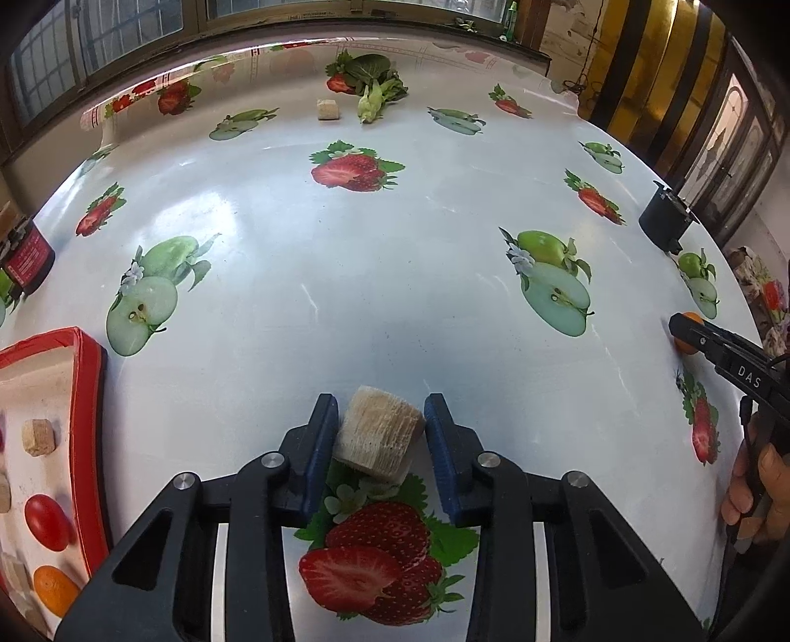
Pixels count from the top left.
(1) Quick check: width of the beige ridged chunk?
Solution: 0.028m.
(2) What's the distance to the beige ridged chunk from the camera position?
Solution: 0.101m.
